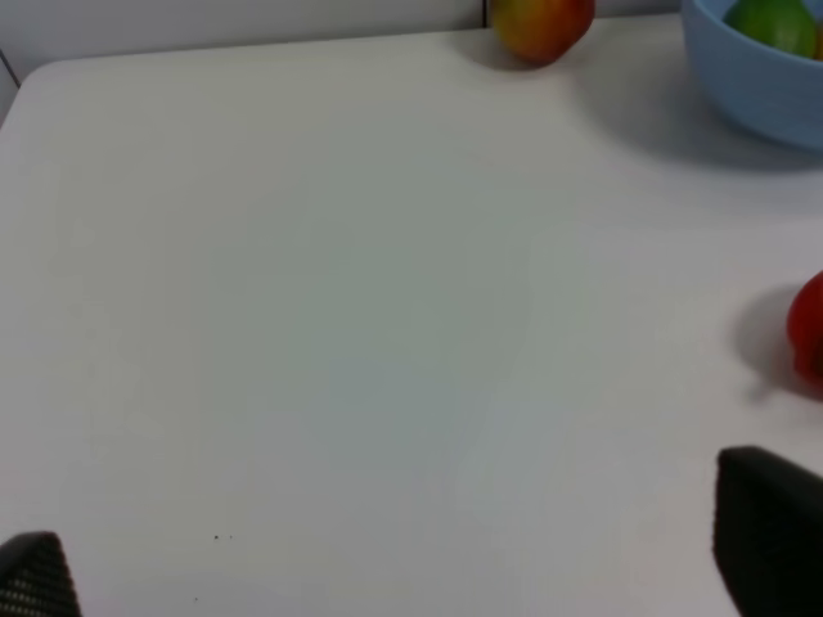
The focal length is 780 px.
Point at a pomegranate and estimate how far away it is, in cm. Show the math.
Pixel: (543, 25)
Edges: (497, 33), (584, 33)
Span in the image = 584 - 497 = 87 px
Physical span ≈ 6.3 cm
Depth = focal length · physical span / span in the image = 780 · 6.3 / 87 = 56.5 cm
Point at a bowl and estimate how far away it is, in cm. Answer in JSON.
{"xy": [760, 71], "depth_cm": 45.5}
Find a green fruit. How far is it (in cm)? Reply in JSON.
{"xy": [776, 22], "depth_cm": 49.0}
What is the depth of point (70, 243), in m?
0.492
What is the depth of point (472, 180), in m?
0.508
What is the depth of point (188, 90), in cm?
59.5
